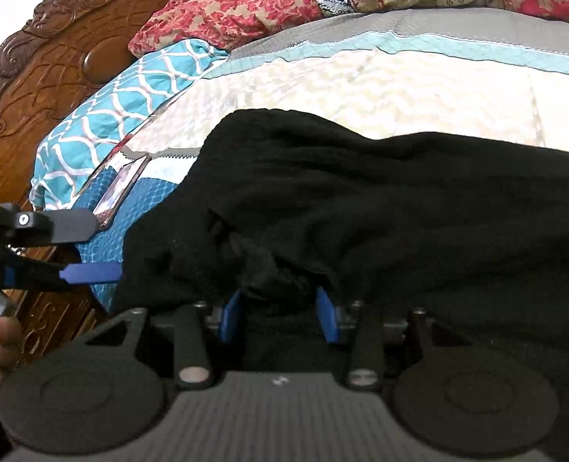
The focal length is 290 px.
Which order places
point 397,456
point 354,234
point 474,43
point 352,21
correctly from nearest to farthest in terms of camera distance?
point 397,456
point 354,234
point 474,43
point 352,21

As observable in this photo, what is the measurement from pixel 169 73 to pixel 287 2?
0.342m

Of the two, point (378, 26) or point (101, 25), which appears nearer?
point (378, 26)

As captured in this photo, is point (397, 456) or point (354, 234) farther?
point (354, 234)

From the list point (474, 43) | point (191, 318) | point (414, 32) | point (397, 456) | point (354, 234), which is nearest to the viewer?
point (397, 456)

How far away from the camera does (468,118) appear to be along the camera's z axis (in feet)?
0.719

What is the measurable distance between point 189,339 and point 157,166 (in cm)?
36.6

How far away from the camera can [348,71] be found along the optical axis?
33.1 cm

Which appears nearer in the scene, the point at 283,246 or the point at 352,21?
the point at 283,246

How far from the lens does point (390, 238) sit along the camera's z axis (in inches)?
5.16

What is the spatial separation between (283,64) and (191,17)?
0.436 metres

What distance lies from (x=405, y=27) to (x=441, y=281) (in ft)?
1.538

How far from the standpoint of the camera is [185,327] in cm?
7.8

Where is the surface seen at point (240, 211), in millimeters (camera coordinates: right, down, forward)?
(-24, -11, 153)

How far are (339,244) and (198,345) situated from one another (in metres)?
0.087

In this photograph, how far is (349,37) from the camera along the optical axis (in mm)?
407

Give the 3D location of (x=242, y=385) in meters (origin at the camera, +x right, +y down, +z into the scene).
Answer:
(-0.009, 0.033, 0.054)

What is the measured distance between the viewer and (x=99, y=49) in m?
0.625

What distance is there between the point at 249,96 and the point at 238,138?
0.245 metres

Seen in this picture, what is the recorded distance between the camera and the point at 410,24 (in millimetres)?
366

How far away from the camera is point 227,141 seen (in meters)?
0.193

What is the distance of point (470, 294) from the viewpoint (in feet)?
0.349

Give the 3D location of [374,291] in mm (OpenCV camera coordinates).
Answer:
(42, 28, 125)
